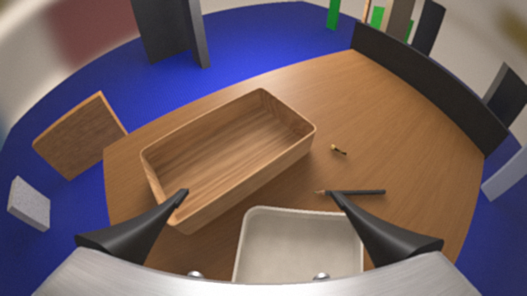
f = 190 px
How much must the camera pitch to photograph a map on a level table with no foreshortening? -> approximately 37°
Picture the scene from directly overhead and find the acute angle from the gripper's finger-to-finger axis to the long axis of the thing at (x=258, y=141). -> approximately 39°
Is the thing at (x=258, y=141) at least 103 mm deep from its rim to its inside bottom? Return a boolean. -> false
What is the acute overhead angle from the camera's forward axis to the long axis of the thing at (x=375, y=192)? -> approximately 86°
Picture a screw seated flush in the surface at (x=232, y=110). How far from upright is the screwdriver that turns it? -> approximately 90°
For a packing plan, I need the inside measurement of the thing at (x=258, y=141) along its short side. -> approximately 133 mm
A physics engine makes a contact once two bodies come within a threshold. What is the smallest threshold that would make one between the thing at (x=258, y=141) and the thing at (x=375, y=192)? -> approximately 56 mm
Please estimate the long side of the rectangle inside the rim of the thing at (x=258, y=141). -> approximately 234 mm
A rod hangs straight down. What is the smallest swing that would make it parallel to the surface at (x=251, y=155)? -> approximately 90°
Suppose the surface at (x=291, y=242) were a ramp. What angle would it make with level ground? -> approximately 0°
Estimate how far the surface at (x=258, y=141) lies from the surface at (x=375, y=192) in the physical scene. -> approximately 205 mm
